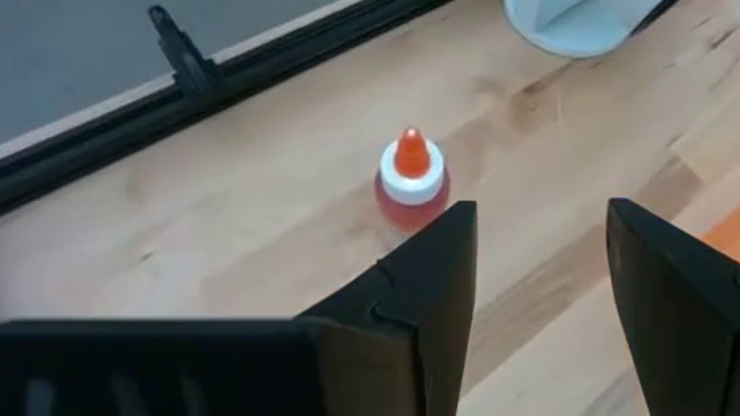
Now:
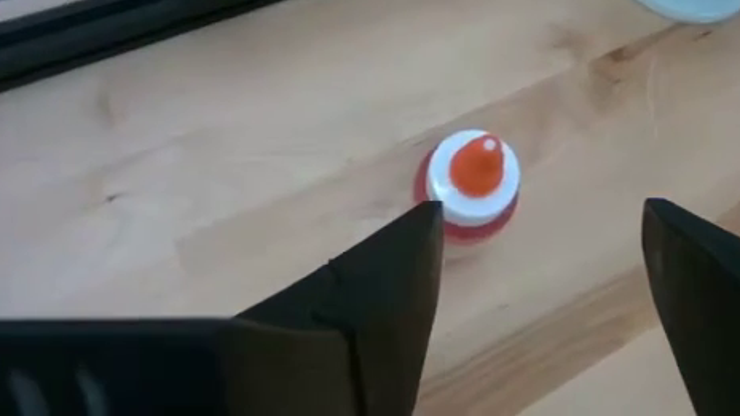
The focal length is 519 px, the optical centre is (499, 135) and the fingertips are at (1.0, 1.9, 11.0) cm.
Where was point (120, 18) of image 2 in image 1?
[139, 121]
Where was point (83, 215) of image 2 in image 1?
[124, 273]
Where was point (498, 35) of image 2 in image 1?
[434, 91]
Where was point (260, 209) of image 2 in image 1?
[267, 246]
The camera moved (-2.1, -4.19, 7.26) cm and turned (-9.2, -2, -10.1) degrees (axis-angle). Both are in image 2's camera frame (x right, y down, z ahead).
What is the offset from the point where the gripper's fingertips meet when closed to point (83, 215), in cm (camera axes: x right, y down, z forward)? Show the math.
In image 1: (124, 273)
Lens distortion: small
Corrected for the turn = (124, 273) rotated by (9.2, 2, 10.1) degrees = (147, 122)
Parallax in y = 122 − 215 = -93 px
Pixels from centre = 122 − 135 = -13 px
Depth = (focal length × move down − pixels from centre × move ahead) ÷ parallax = (519 × (-4.19) − (-13) × 7.26) ÷ (-93) = (-2174.61 − (-94.38)) ÷ (-93) = -2080.23 ÷ (-93) = 22.4 cm
Right of the camera ≈ -18.2 cm
Down from the camera ≈ 3.5 cm
From the fingertips = (right, down, depth) − fingertips = (-18.2, 3.5, 22.4) − (1.0, 1.9, 11.0) = (-19.2, 1.6, 11.4) cm
Between the fingers? no
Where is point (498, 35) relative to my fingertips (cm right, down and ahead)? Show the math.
In image 1: (434, 91)
Lens distortion: small
Corrected for the turn = (434, 91) rotated by (9.2, 2, 10.1) degrees = (467, -4)
Parallax in y = -4 − 35 = -39 px
Pixels from centre = -4 − 135 = -139 px
Depth = (focal length × move down − pixels from centre × move ahead) ÷ parallax = (519 × (-4.19) − (-139) × 7.26) ÷ (-39) = (-2174.61 − (-1009.14)) ÷ (-39) = -1165.47 ÷ (-39) = 29.9 cm
Right of the camera = (x − centre x) × depth ÷ focal length = (498 − 499) × 29.9 ÷ 519 = -0.1 cm
Down from the camera = (y − centre y) × depth ÷ focal length = (35 − 135) × 29.9 ÷ 519 = -5.8 cm
From the fingertips = (right, down, depth) − fingertips = (-0.1, -5.8, 29.9) − (1.0, 1.9, 11.0) = (-1.1, -7.7, 18.9) cm
Between the fingers? no
